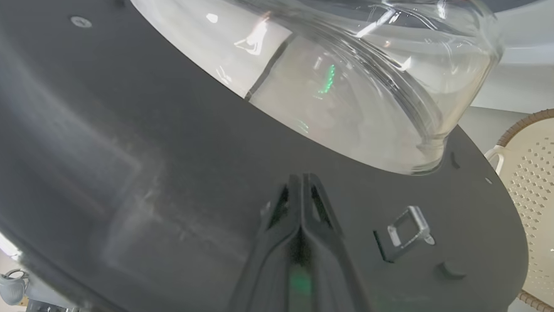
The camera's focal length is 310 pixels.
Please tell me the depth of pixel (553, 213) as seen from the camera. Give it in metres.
About 0.362 m.
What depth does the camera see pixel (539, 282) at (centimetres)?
Estimated at 34.3 cm.
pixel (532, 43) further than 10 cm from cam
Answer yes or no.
yes
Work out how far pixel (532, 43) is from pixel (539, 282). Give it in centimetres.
They're about 28.4 cm apart.
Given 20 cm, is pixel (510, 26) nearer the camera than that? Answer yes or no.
no
